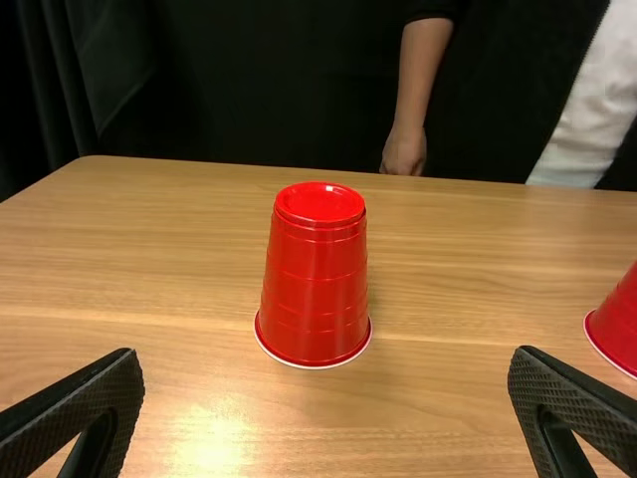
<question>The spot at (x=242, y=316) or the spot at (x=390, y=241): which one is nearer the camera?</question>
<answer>spot at (x=242, y=316)</answer>
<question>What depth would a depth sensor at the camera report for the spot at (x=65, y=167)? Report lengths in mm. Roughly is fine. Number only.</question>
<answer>562</answer>
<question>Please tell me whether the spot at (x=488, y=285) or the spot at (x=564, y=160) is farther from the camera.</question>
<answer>spot at (x=564, y=160)</answer>
